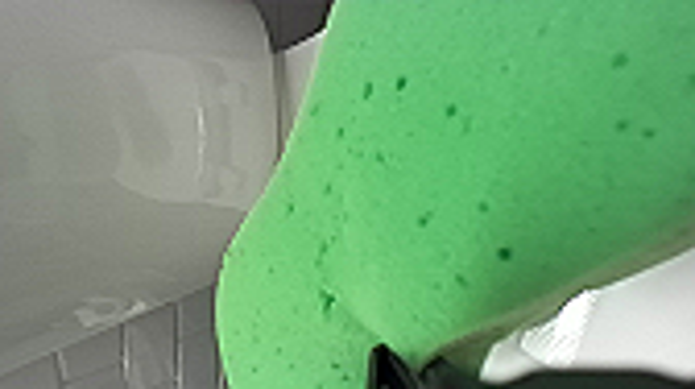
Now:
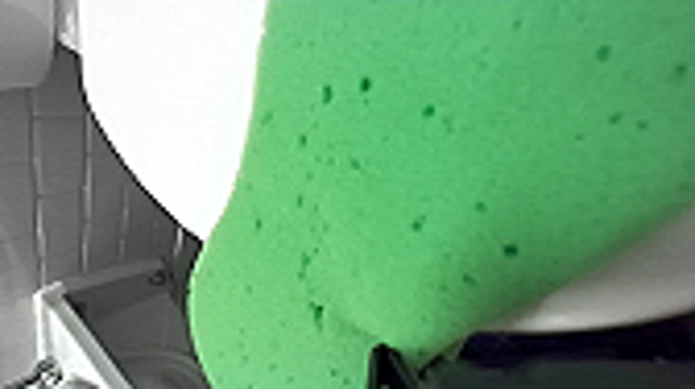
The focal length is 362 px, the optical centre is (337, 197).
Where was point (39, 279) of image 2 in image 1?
out of view
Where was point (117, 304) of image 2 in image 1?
out of view
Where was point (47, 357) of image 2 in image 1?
out of view
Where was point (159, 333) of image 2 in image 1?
out of view
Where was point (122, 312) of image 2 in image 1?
out of view
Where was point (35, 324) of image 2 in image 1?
out of view
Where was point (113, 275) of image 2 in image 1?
out of view
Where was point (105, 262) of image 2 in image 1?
out of view
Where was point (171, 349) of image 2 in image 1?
out of view
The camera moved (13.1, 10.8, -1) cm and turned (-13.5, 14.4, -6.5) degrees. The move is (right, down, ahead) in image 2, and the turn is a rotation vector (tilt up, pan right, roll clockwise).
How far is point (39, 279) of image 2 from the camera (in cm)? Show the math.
Same point in image 1: out of view, so can't triangulate
Depth by eye ≈ 76.2 cm
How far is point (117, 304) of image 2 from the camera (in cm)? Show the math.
Same point in image 1: out of view, so can't triangulate
Depth by eye ≈ 92.6 cm
